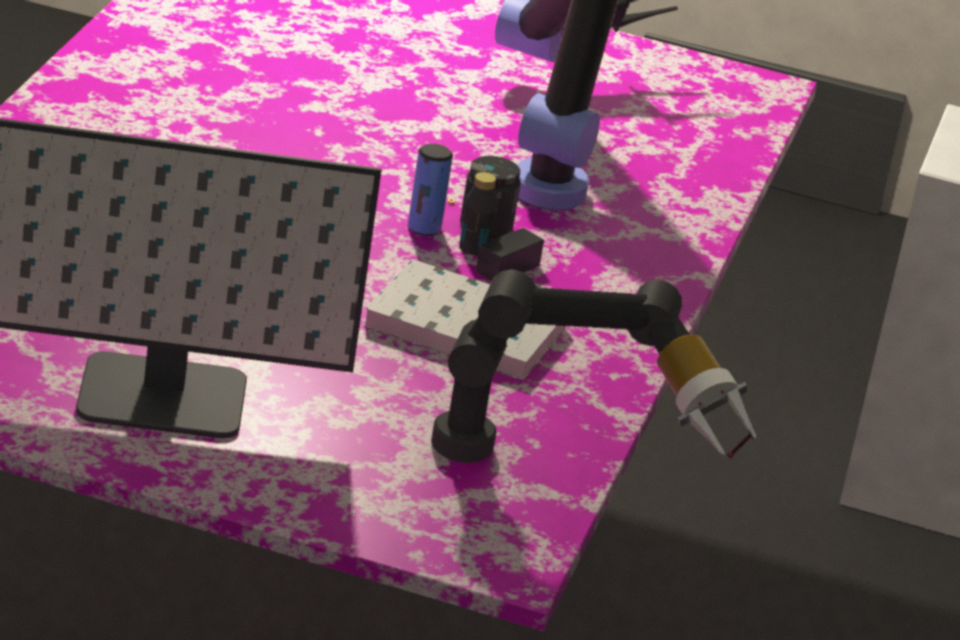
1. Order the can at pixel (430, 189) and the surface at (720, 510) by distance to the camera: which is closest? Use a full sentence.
Weighing the can at pixel (430, 189) against the surface at (720, 510) for camera distance, the nearer is the can at pixel (430, 189).
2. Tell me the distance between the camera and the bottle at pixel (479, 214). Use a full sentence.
The bottle at pixel (479, 214) appears at a camera distance of 15.2 feet.
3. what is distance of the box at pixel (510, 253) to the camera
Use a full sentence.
The box at pixel (510, 253) sits 15.1 feet from the camera.
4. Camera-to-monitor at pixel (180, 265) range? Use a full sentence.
From the viewpoint of this photo, the monitor at pixel (180, 265) is 13.5 feet away.
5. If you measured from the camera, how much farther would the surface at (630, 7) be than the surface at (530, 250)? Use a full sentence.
Relative to the camera, the surface at (630, 7) is deeper than the surface at (530, 250) by 7.6 feet.
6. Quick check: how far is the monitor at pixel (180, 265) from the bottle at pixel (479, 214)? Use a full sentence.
As the crow flies, the monitor at pixel (180, 265) to the bottle at pixel (479, 214) is 2.2 feet.
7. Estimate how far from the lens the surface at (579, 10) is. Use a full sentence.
The depth of the surface at (579, 10) is 15.5 feet.
